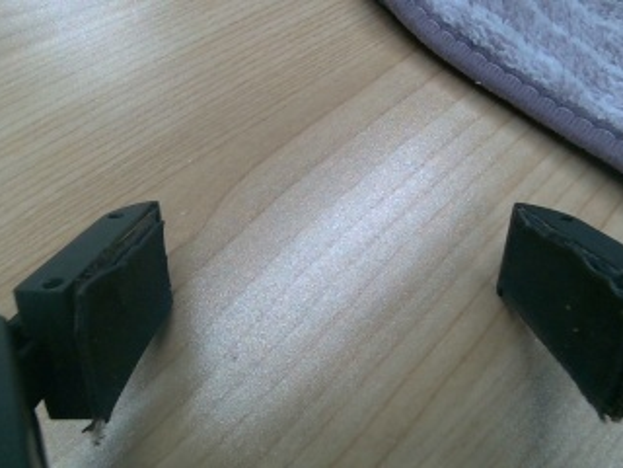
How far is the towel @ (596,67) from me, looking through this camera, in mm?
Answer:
142 millimetres
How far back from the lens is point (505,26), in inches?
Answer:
5.8 inches
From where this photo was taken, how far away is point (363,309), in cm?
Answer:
10.4 centimetres
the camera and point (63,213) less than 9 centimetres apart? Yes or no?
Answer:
No
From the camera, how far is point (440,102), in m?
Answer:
0.134 metres
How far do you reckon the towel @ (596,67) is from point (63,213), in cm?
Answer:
17.3 centimetres
